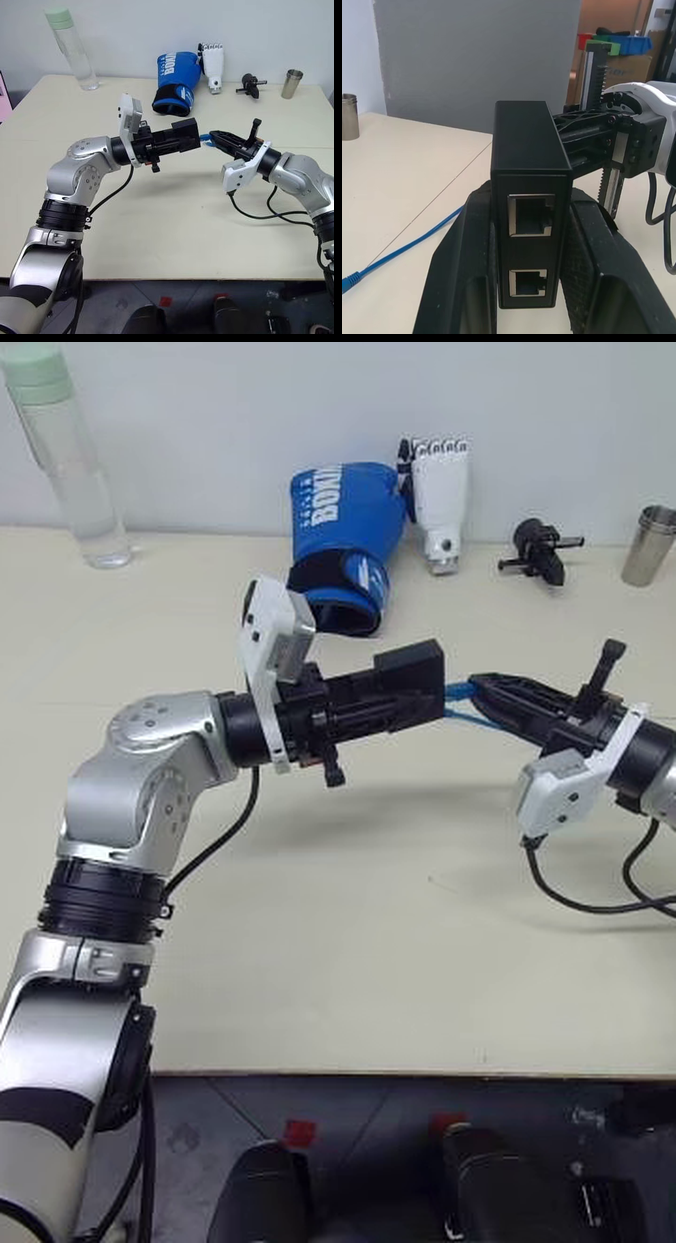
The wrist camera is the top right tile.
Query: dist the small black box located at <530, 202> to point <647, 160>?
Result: In the real scene, the small black box located at <530, 202> and point <647, 160> are separated by 127 millimeters, point to point.
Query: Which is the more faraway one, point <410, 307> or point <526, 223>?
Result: Between point <526, 223> and point <410, 307>, the one that lies farther from the camera is point <410, 307>.
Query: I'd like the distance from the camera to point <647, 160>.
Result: Along the camera's viewing axis, point <647, 160> is 171 millimeters out.
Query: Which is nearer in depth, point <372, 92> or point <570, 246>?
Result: Looking at point <372, 92> and point <570, 246>, the camera sits closer to point <570, 246>.
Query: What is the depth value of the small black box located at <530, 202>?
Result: Measured from the camera, the small black box located at <530, 202> is 74 millimeters away.
